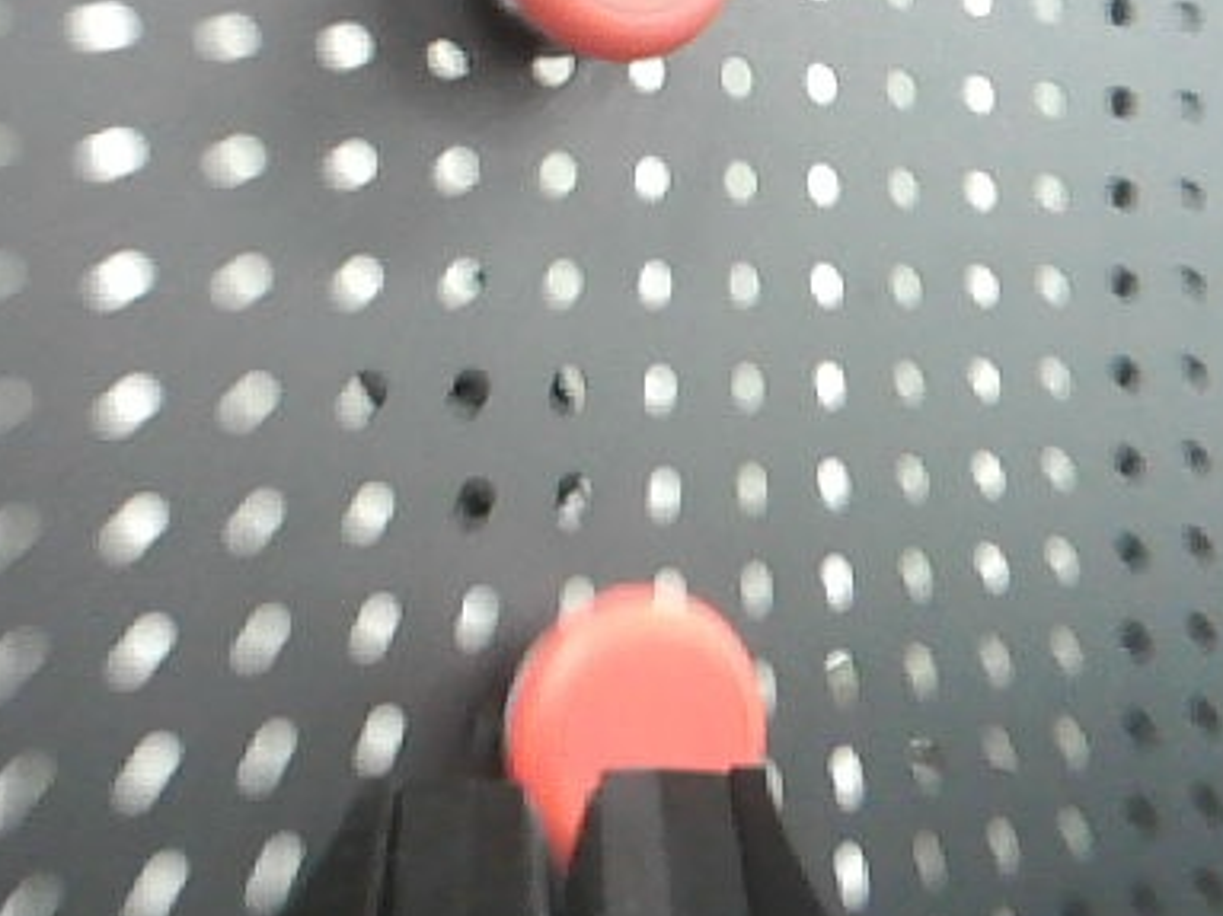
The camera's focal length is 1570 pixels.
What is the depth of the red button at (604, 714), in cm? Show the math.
Physical size ≈ 3.7 cm
Edges: (510, 764), (742, 644)
Apparent size = √((742 − 510)² + (764 − 644)²) = 261 px
Distance = focal length × physical size / apparent size = 1570 × 3.7 / 261 = 22.3 cm
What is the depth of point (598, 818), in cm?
10.1
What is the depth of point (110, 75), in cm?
19.9
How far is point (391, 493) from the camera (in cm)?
21.8
